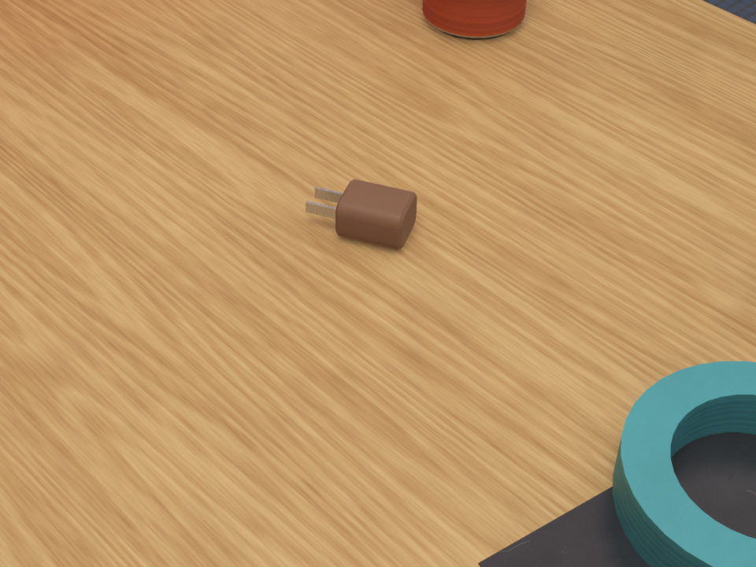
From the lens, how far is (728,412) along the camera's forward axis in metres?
0.521

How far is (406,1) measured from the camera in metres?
0.806

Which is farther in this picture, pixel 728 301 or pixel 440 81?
pixel 440 81

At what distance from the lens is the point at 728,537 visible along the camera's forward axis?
18.12 inches

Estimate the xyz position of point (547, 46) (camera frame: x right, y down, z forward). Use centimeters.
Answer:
(10.6, -14.8, 76.7)

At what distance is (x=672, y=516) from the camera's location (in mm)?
467

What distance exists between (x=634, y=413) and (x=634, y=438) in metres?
0.013

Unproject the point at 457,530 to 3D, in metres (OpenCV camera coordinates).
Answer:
(0.032, 0.099, 0.491)

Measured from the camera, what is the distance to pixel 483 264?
2.007 feet

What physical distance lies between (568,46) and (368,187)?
217 mm

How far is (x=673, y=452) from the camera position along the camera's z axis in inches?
20.42

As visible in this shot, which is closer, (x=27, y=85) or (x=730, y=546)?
(x=730, y=546)

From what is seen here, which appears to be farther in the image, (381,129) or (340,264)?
(381,129)

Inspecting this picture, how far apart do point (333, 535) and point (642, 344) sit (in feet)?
0.587

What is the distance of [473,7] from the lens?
75.2cm

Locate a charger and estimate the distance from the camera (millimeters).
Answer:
[369, 213], 607 millimeters

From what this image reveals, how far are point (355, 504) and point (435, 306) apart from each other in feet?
0.407

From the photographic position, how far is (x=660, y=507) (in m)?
0.470
